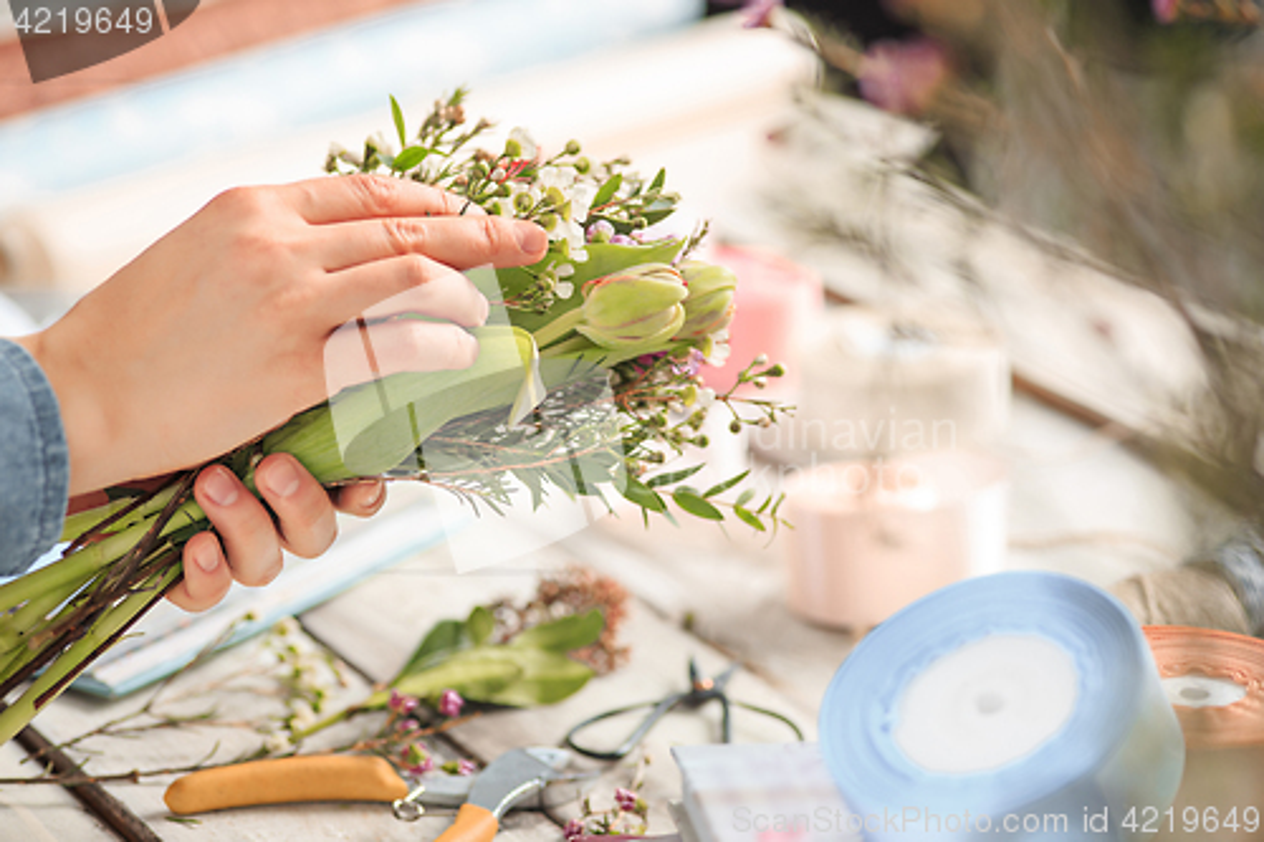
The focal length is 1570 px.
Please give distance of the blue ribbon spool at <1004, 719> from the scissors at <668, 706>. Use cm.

17

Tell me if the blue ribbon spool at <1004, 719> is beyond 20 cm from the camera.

Yep.

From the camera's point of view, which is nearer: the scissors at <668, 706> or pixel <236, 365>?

pixel <236, 365>

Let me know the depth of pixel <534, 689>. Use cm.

62

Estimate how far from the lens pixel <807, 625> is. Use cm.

70

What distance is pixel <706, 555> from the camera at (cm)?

76

